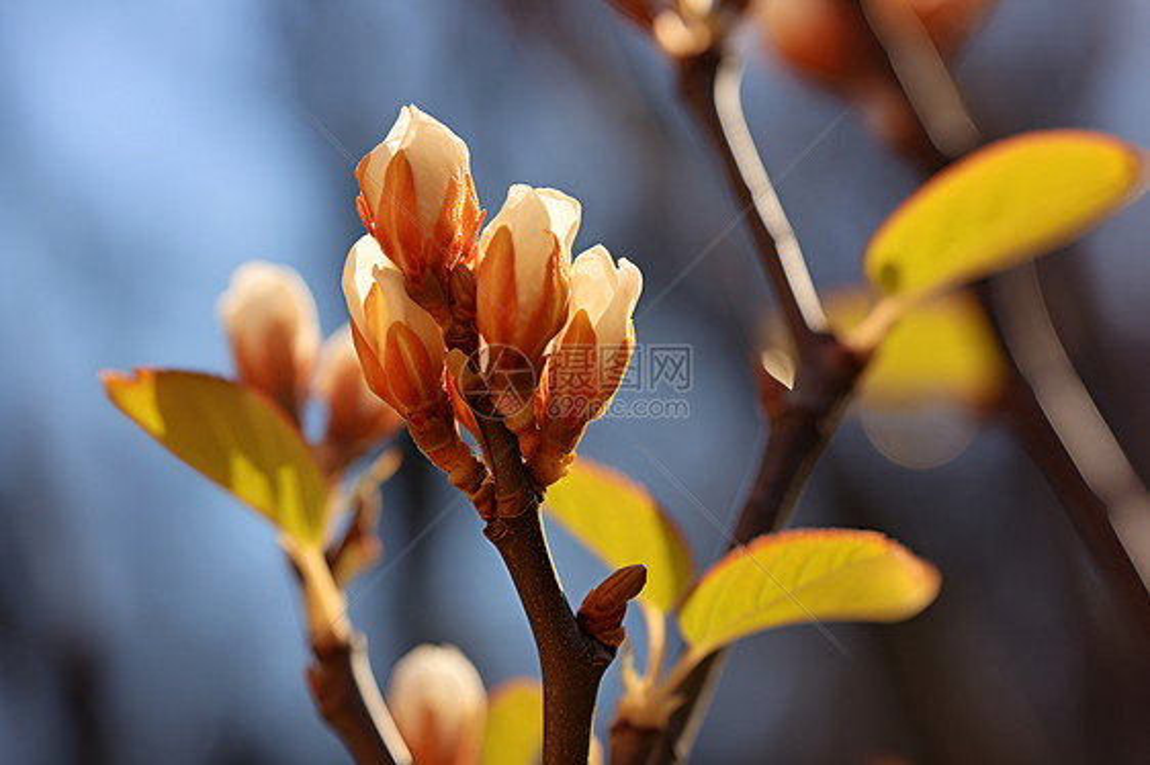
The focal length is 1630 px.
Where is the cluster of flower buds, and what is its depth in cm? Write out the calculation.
Position in the image: (479, 307)
Edge pixels: (385, 140), (569, 459)
Size in the image = √((569 − 385)² + (459 − 140)²) = 368 px
True size ≈ 3.2 cm
Depth = focal length × true size ÷ size in the image = 1630 × 3.2 ÷ 368 = 14.2 cm
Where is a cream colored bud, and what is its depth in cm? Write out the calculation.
Position in the image: (586, 356)
Edge pixels: (545, 485), (621, 260)
Size in the image = √((621 − 545)² + (485 − 260)²) = 237 px
True size ≈ 2.1 cm
Depth = focal length × true size ÷ size in the image = 1630 × 2.1 ÷ 237 = 14.4 cm
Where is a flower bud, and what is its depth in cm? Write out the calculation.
Position in the image: (406, 363)
Edge pixels: (355, 246), (477, 506)
Size in the image = √((477 − 355)² + (506 − 246)²) = 287 px
True size ≈ 2.5 cm
Depth = focal length × true size ÷ size in the image = 1630 × 2.5 ÷ 287 = 14.2 cm
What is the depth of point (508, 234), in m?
0.143
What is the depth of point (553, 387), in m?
0.146
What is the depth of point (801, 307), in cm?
19.3
